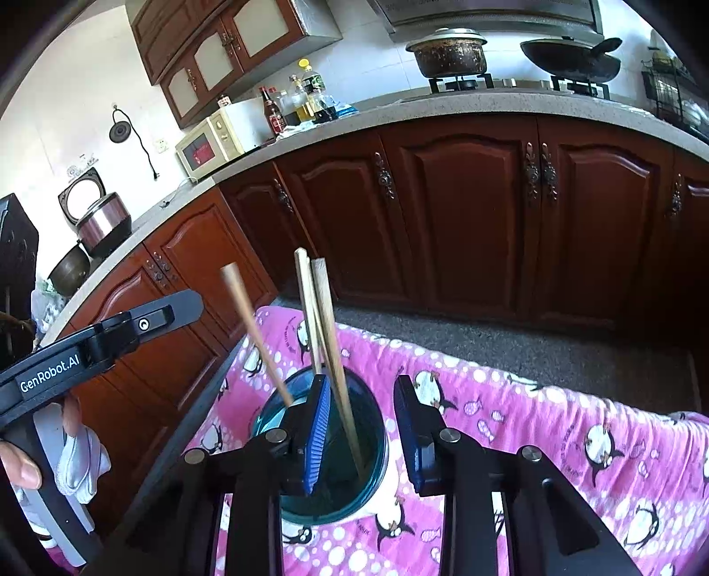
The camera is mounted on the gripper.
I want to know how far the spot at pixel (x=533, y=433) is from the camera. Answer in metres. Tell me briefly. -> Somewhere near 0.20 meters.
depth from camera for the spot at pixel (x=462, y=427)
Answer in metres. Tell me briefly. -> Approximately 0.24 meters.
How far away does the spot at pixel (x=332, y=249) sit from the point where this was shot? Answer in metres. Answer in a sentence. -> I'd say 1.02 meters.
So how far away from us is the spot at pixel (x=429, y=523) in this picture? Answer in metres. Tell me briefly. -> Depth: 0.20 meters.
